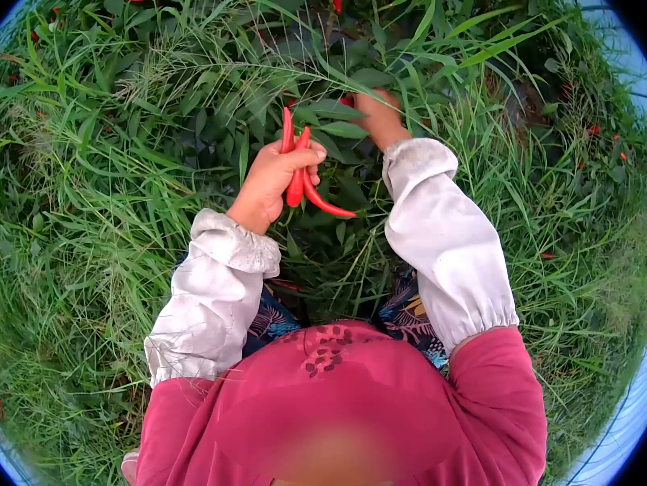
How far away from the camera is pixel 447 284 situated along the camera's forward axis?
224 millimetres

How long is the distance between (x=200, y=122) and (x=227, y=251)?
0.32 meters

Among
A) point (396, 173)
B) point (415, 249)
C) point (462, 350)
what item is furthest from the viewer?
point (396, 173)

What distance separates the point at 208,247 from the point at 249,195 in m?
0.08

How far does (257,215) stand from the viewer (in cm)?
28.8

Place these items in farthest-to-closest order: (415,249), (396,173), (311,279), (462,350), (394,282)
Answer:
(311,279) > (394,282) > (396,173) > (415,249) > (462,350)

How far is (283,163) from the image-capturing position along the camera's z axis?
0.28 meters

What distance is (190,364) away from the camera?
235mm

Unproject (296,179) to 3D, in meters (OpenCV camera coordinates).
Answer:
(-0.034, -0.083, 0.314)

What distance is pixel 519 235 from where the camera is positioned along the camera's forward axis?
0.61m

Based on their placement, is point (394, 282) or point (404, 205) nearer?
point (404, 205)

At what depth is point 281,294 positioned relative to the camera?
55.0 centimetres

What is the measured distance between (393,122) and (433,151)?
0.09m

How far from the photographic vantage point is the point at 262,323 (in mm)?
379

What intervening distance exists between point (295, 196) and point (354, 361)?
8.63 inches

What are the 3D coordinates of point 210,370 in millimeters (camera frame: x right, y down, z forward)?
(-136, 156, 252)

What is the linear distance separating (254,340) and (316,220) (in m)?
0.27

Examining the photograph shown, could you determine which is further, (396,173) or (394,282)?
(394,282)

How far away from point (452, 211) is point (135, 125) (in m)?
0.53

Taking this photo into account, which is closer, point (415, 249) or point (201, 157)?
point (415, 249)

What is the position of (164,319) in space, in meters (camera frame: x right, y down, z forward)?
(-0.203, 0.099, 0.261)

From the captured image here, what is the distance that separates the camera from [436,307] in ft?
0.80

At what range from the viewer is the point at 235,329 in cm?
28.7
